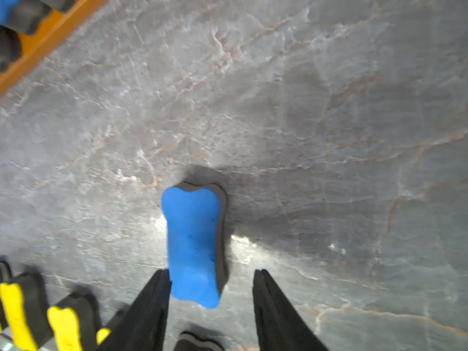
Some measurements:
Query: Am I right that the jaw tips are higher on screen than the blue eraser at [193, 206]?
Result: no
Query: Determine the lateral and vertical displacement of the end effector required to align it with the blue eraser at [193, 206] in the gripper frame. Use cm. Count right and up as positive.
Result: -1.0, 2.0
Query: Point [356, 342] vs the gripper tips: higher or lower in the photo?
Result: lower
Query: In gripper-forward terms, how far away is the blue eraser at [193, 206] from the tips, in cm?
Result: 3.0
